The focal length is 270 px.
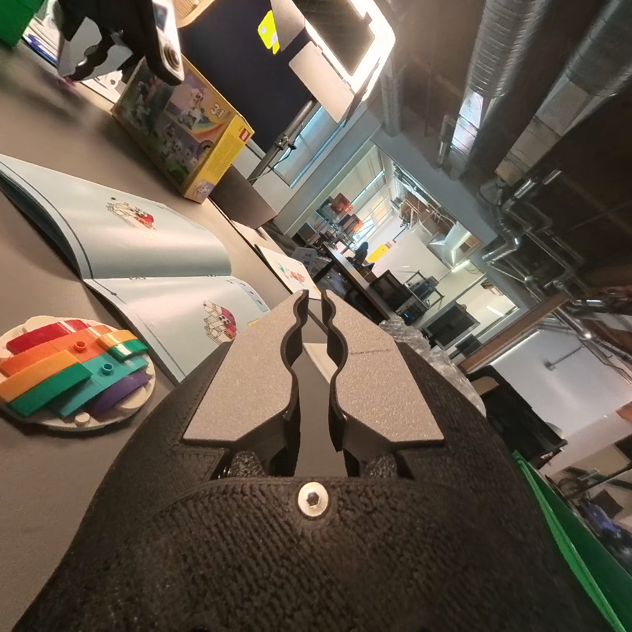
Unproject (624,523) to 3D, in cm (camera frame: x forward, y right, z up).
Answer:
(370.5, 431.7, -289.6)

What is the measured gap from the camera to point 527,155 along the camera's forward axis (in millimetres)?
2862

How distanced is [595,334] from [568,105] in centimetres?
379.6

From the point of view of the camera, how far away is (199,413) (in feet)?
0.233

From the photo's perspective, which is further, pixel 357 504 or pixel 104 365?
pixel 104 365

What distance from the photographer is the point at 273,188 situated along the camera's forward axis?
481.1 centimetres

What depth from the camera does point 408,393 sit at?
7.6cm

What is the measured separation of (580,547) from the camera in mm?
281

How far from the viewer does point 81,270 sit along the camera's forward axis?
16.6cm

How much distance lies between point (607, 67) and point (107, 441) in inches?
123.43

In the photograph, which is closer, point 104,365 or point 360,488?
point 360,488

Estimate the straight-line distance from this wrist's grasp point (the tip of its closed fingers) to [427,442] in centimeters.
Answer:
10.3

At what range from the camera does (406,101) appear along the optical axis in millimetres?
4337

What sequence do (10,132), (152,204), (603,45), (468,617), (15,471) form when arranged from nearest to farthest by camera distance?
(468,617) < (15,471) < (10,132) < (152,204) < (603,45)

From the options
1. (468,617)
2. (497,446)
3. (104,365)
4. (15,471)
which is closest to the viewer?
(468,617)

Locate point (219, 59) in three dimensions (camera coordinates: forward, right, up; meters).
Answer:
(1.446, -0.529, 1.399)

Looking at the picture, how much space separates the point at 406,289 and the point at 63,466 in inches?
131.47

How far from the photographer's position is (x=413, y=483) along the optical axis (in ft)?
0.172

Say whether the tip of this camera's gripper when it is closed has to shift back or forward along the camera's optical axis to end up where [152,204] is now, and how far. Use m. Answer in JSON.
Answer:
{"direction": "forward", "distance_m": 0.152}

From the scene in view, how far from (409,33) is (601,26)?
2145 mm

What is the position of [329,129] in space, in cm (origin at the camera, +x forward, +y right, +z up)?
(469.0, 23.6, 329.2)

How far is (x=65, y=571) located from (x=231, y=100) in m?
2.199

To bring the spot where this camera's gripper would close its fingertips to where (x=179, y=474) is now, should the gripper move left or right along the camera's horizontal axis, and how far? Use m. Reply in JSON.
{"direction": "left", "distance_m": 0.030}

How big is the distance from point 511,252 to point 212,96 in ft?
18.433

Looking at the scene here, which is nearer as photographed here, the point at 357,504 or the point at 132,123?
the point at 357,504

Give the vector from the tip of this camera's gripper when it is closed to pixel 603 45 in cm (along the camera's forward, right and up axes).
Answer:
(155.1, 184.6, 172.2)

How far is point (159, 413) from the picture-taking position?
71mm
